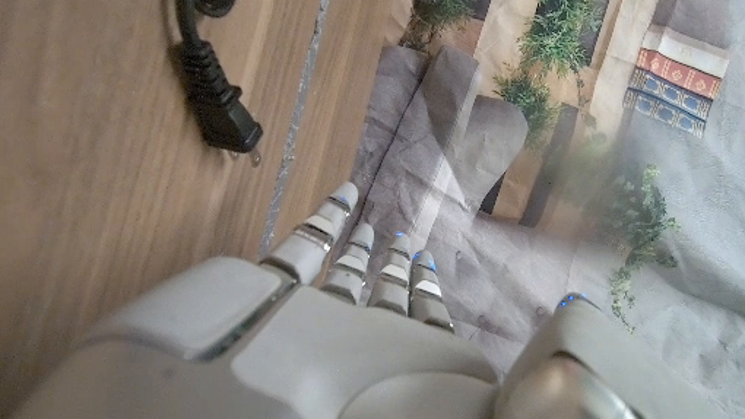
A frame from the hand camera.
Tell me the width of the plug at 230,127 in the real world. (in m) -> Probably around 0.023 meters.
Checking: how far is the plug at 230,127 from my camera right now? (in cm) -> Roughly 15.9 centimeters.
